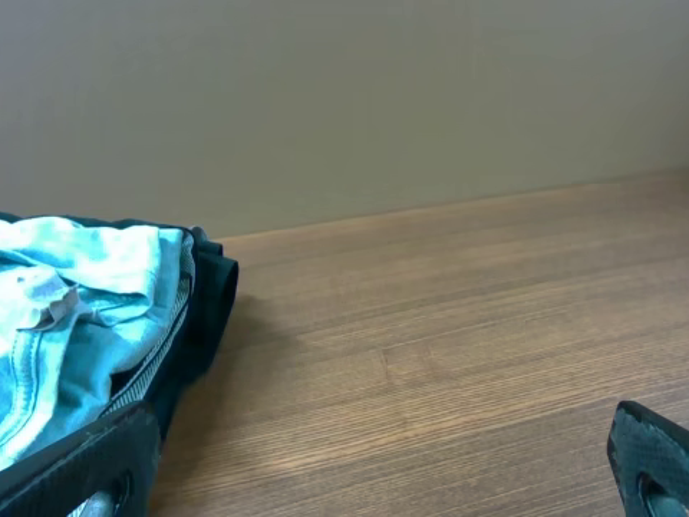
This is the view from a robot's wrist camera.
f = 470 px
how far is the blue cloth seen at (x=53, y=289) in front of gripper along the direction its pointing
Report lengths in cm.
13 centimeters

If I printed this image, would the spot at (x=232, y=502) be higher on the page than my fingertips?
no

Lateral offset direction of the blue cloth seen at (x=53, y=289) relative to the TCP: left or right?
left

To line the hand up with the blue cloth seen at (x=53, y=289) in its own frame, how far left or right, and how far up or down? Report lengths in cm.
left: 16 centimeters, down: 4 centimeters

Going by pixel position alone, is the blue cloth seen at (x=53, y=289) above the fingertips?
yes

